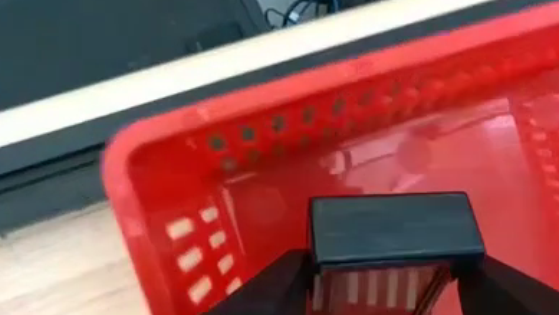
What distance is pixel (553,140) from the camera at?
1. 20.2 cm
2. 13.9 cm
2
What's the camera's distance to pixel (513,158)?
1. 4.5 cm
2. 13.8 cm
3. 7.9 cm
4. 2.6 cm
2
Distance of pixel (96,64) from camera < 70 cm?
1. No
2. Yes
2
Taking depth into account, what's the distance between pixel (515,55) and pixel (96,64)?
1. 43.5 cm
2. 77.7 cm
1
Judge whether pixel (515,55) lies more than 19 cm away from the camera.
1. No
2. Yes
1
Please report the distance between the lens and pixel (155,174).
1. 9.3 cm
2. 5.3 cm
1
